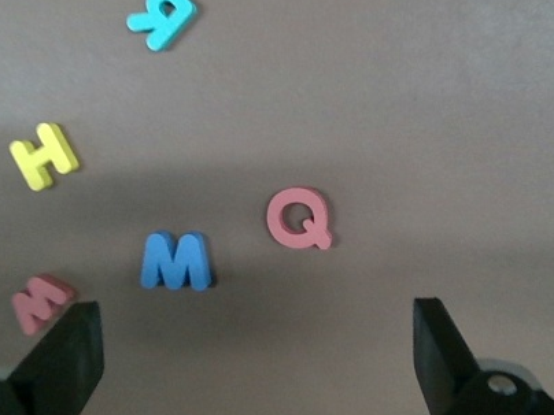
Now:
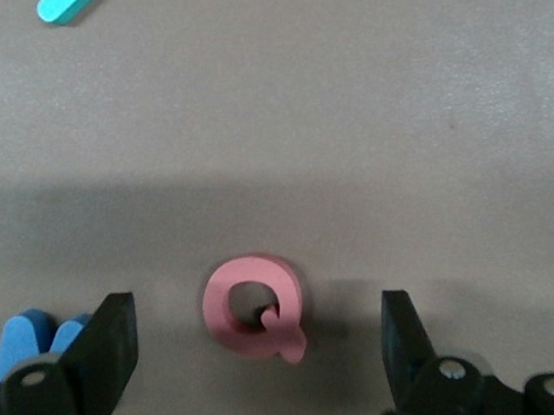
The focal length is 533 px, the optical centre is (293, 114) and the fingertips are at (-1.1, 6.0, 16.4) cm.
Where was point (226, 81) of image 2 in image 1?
[270, 79]
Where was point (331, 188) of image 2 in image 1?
[341, 143]
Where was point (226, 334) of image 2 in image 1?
[282, 235]
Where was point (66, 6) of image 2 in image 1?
[164, 39]
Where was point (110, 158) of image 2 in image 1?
[200, 133]
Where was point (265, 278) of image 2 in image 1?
[304, 200]
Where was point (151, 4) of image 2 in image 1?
[218, 33]
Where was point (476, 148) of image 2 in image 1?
[431, 111]
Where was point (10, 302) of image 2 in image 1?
[147, 226]
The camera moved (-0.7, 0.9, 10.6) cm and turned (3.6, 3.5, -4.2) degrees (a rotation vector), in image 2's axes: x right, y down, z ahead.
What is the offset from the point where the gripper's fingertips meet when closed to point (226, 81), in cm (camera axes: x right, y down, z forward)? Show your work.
Same point in image 1: (270, 79)
Lens distortion: small
With the camera's turn undone = (270, 79) rotated by (-3.6, -3.5, 4.2) degrees = (239, 110)
Disparity in y = 110 − 81 = 29 px
Pixels from centre = 110 − 114 = -4 px
Depth = (focal length × move down − pixels from centre × move ahead) / disparity = (533 × 0.9 − (-4) × 10.6) / 29 = (479.7 − (-42.4)) / 29 = 522.1 / 29 = 18.0 cm
Right of the camera = (x − centre x) × depth / focal length = (226 − 293) × 18.0 / 533 = -2.3 cm
Down from the camera = (y − centre y) × depth / focal length = (81 − 114) × 18.0 / 533 = -1.1 cm
From the fingertips = (right, down, depth) − fingertips = (-2.3, -1.1, 18.0) − (-1.1, 6.0, 16.4) = (-1.2, -7.1, 1.6) cm
Between the fingers? no
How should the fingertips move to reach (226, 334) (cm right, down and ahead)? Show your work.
Same point in image 1: (282, 235)
Lens distortion: small
With the camera's turn undone = (282, 235) rotated by (-3.6, -3.5, 4.2) degrees = (239, 269)
Disparity in y = 269 − 334 = -65 px
Pixels from centre = 269 − 114 = 155 px
Depth = (focal length × move down − pixels from centre × move ahead) / disparity = (533 × 0.9 − 155 × 10.6) / (-65) = (479.7 − 1643) / (-65) = -1163.3 / (-65) = 17.9 cm
Right of the camera = (x − centre x) × depth / focal length = (226 − 293) × 17.9 / 533 = -2.3 cm
Down from the camera = (y − centre y) × depth / focal length = (334 − 114) × 17.9 / 533 = 7.4 cm
From the fingertips = (right, down, depth) − fingertips = (-2.3, 7.4, 17.9) − (-1.1, 6.0, 16.4) = (-1.2, 1.4, 1.5) cm
Between the fingers? maybe
